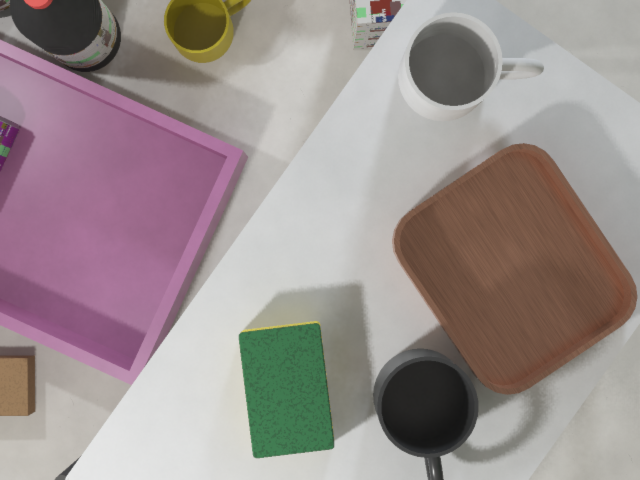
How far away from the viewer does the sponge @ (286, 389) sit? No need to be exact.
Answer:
44 in
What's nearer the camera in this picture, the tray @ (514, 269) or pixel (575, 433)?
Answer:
The tray @ (514, 269)
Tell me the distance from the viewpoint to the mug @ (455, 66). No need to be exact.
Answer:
45 in
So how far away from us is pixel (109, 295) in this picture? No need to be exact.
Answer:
70 in
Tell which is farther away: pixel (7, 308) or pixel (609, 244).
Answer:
Pixel (7, 308)
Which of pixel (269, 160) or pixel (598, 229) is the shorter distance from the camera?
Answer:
Pixel (598, 229)
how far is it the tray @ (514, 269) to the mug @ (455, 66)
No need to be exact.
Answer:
7 in
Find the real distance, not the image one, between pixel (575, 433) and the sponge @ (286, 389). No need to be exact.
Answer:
30 in
